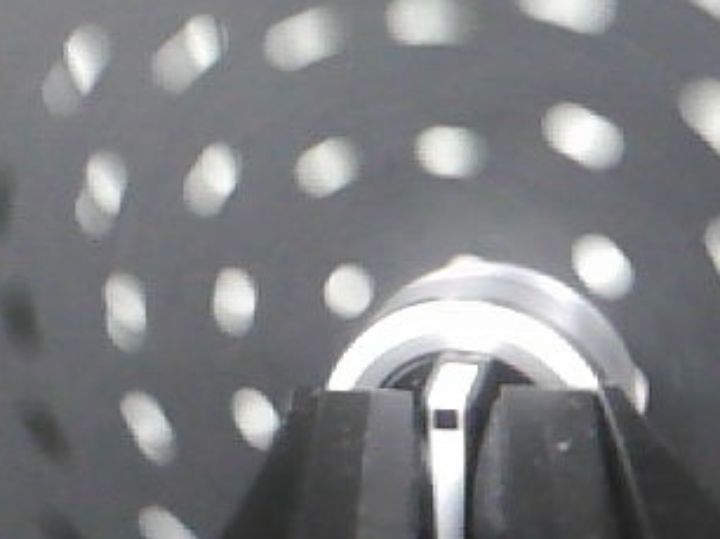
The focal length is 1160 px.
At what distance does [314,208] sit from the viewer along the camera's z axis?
153mm

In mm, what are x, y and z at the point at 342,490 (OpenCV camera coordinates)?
(-1, 17, 94)

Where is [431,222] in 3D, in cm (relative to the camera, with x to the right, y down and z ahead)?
(0.9, -0.6, 14.9)

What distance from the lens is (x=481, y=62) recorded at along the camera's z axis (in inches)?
5.71

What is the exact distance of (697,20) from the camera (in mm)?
135

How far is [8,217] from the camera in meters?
0.158

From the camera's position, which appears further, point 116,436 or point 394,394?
point 116,436

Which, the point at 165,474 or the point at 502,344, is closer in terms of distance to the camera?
the point at 502,344

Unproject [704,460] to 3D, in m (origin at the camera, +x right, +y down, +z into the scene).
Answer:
(0.041, 0.023, 0.137)

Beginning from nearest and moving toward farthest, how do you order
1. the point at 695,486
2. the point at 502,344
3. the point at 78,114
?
1. the point at 695,486
2. the point at 502,344
3. the point at 78,114

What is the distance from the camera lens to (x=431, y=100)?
0.148 metres

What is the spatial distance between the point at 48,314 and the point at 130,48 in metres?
0.038

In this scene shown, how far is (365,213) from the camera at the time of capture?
152mm

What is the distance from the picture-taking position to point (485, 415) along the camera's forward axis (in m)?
0.115

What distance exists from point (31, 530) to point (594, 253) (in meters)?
0.087

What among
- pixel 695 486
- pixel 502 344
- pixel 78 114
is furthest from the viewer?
pixel 78 114

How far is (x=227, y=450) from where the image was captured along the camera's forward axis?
0.153 meters

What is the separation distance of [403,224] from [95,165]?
0.132 ft

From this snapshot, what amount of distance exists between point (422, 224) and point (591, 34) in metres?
0.033

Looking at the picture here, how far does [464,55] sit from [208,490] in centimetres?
6.5

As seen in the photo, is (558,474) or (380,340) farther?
(380,340)

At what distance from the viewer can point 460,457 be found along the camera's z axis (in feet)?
0.356
